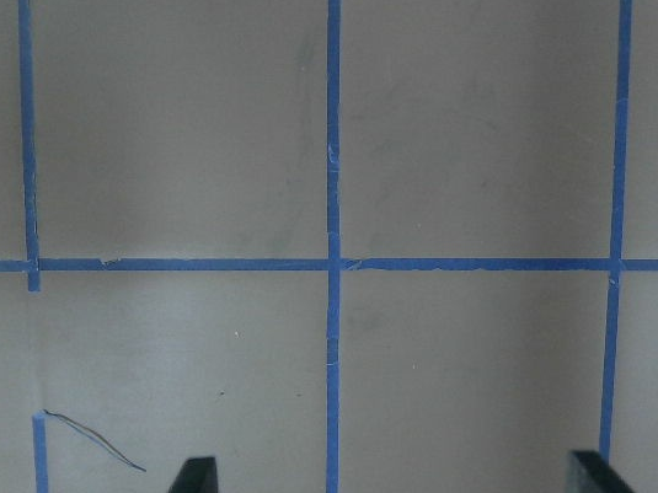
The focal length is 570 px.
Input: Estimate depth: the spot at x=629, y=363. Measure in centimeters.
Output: 48.5
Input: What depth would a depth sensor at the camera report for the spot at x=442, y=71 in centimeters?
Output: 46.5
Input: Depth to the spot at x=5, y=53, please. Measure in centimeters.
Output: 46.1
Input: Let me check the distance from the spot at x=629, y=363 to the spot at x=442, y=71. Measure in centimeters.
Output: 29.6
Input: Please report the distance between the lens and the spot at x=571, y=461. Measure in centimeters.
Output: 13.8
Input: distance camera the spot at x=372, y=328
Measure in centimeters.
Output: 48.0
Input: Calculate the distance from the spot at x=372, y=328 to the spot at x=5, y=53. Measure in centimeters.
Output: 36.7
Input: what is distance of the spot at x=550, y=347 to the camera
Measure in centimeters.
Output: 48.3
